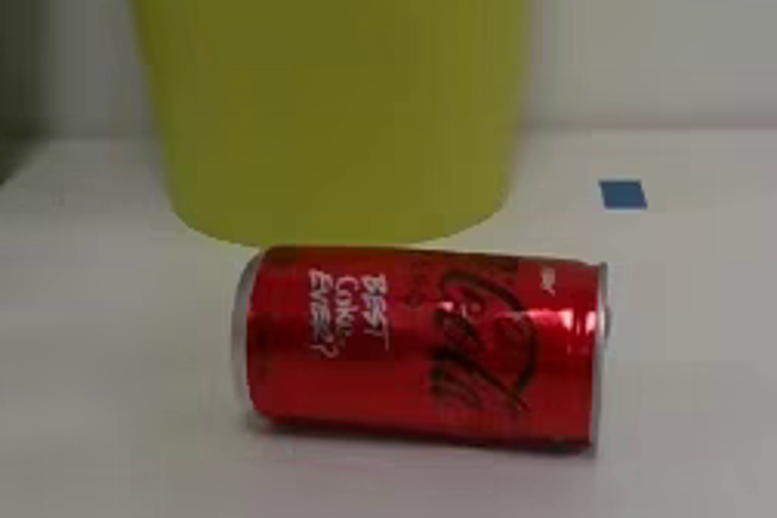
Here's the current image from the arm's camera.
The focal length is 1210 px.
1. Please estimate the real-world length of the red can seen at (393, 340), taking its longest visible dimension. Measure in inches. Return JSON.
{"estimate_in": 4.0}
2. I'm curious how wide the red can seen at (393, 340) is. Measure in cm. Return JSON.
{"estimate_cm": 5.2}
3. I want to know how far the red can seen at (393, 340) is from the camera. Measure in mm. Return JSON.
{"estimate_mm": 336}
